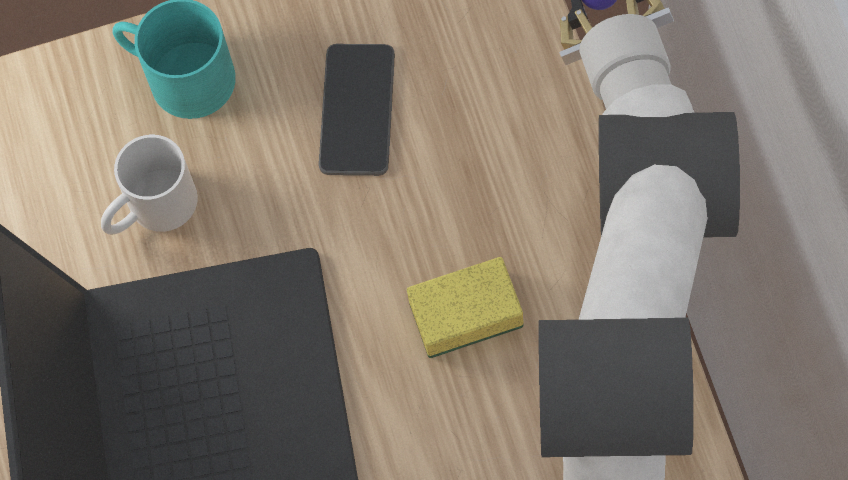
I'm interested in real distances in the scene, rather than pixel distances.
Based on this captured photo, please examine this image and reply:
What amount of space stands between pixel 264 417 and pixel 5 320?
29.0 cm

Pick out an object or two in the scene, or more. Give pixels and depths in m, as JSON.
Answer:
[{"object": "sponge", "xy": [465, 307], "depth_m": 2.214}, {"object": "phone", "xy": [357, 109], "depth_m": 2.336}]

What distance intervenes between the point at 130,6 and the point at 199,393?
1.306 metres

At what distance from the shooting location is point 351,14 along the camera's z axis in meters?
2.388

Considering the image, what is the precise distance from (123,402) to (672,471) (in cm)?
53.3

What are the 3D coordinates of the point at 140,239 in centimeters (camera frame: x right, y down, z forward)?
(-28.5, -0.1, 230.6)

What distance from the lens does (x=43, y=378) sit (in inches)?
82.71

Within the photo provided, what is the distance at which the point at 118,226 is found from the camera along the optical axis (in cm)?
228.1

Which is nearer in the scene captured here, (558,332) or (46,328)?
(558,332)

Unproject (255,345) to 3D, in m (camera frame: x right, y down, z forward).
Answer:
(-0.164, 0.103, 2.242)

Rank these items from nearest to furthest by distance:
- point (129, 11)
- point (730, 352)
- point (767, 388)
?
1. point (767, 388)
2. point (730, 352)
3. point (129, 11)

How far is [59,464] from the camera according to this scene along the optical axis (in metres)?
2.082

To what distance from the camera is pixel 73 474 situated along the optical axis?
6.916ft

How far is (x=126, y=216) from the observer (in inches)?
90.24

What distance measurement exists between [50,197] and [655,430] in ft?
2.650

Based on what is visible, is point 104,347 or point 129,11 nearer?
point 104,347

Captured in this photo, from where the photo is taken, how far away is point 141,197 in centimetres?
223.4

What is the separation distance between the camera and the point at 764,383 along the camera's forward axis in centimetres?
275.6
